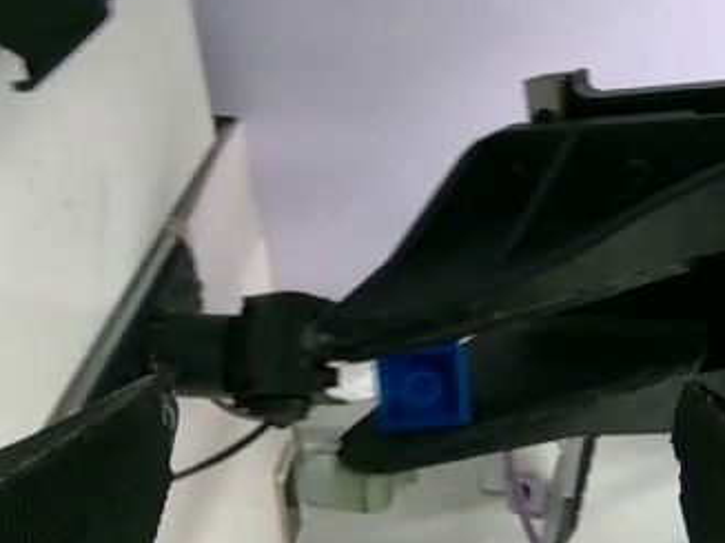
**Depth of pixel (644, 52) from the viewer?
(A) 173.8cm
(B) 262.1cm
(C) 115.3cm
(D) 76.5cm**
D

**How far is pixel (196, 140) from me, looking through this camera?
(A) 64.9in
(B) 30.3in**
B

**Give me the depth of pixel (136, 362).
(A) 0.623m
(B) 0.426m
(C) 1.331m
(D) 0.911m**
A

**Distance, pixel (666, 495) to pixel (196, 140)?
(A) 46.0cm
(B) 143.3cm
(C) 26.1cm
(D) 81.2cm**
D

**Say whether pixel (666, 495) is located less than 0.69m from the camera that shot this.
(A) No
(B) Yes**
A

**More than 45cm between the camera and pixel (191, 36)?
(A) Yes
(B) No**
A

